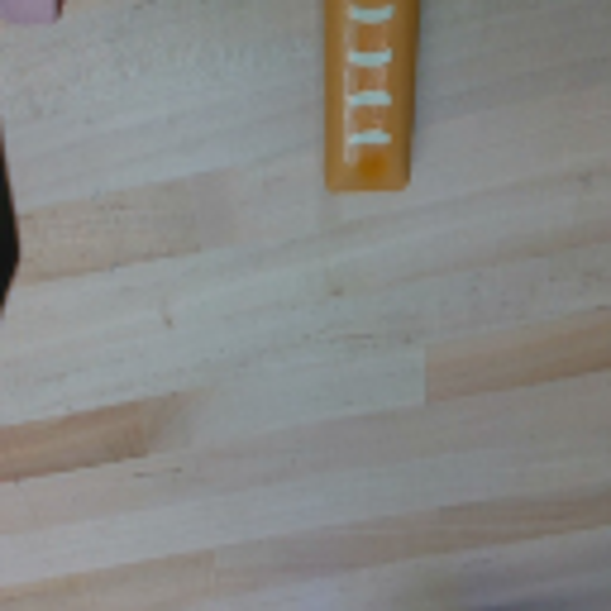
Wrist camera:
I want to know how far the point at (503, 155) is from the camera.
0.341 metres

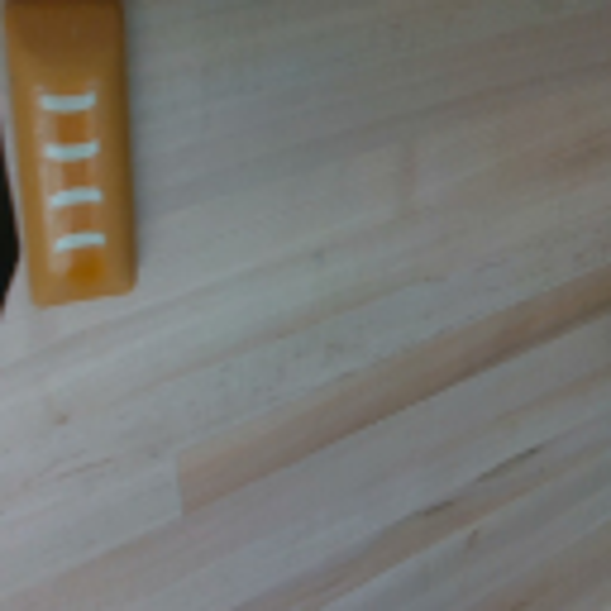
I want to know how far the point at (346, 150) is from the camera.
0.332 metres

